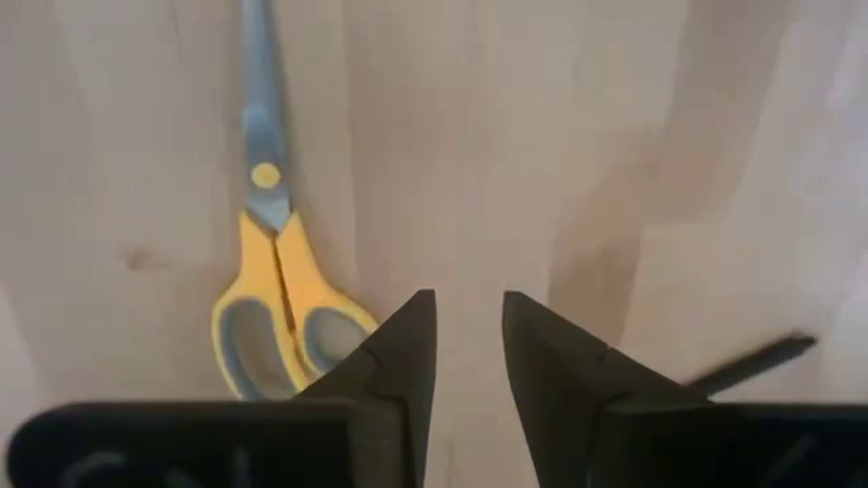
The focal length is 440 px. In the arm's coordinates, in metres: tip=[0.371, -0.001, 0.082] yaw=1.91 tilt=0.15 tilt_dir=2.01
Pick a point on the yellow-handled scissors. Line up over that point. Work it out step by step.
Yellow-handled scissors: pixel (275, 251)
Where the gripper would land: (425, 216)
Error right in the image ≈ -0.065 m
Error up in the image ≈ -0.012 m
Image right, in the arm's axes = (cos(yaw), sin(yaw)) = (cos(1.91), sin(1.91)) = (-0.333, 0.943)
Image up, in the arm's axes = (-sin(yaw), cos(yaw)) = (-0.943, -0.333)
Move = error right × image right + error up × image up = -0.065 × (-0.333, 0.943) + (-0.012) × (-0.943, -0.333) = (0.033, -0.057) m
Target = tip + move = (0.371, -0.001) + (0.033, -0.057) = (0.404, -0.058) m
Distance to move = √(0.033² + (-0.057)²) = 0.066 m
Lined up before moving (within 0.02 m)? 0.066 ≥ 0.02, so no
